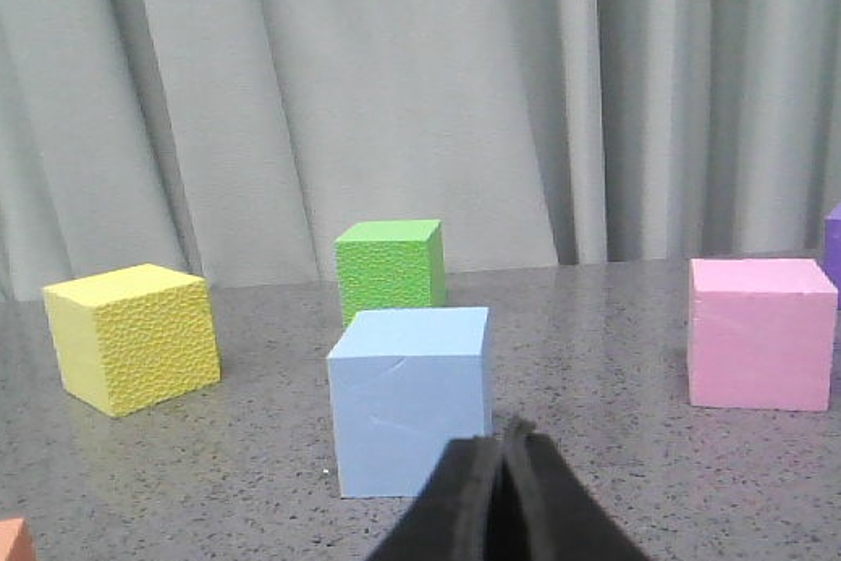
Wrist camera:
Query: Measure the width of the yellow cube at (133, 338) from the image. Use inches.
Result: 3.3 in
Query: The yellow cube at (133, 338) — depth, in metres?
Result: 0.403 m
